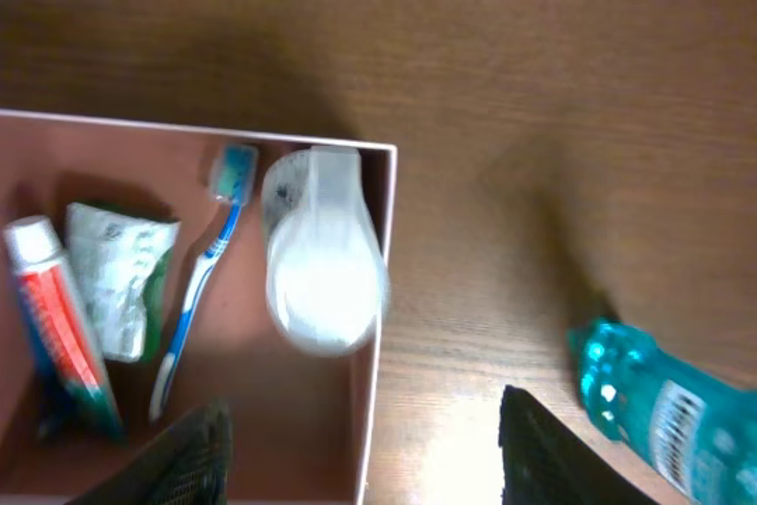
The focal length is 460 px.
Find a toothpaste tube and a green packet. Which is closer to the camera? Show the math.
Toothpaste tube: at (42, 272), depth ≈ 22.2 cm
Green packet: at (118, 243), depth ≈ 25.1 cm
Depths: 22.2 < 25.1
Closer: toothpaste tube
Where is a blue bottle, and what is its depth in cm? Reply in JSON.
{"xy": [712, 434], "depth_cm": 22.1}
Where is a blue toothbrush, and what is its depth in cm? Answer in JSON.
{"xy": [233, 173], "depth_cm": 27.2}
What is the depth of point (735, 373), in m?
0.338
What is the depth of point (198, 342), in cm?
29.9
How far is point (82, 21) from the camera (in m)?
0.261
